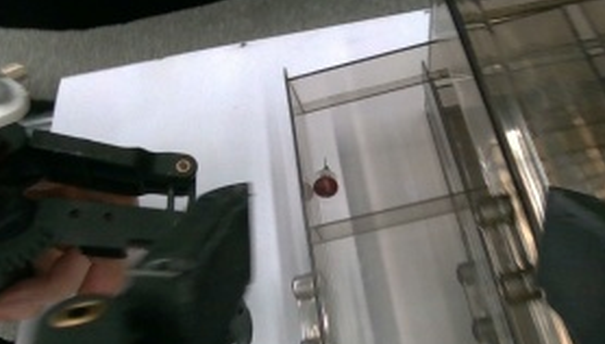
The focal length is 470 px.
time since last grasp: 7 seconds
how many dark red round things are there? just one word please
one
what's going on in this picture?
a black gripper is held over a clear plastic container with a small dark red round object in it, with a white sheet underneath and part of a hand at the left.
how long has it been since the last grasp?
7 seconds
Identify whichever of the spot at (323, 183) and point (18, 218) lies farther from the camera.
the spot at (323, 183)
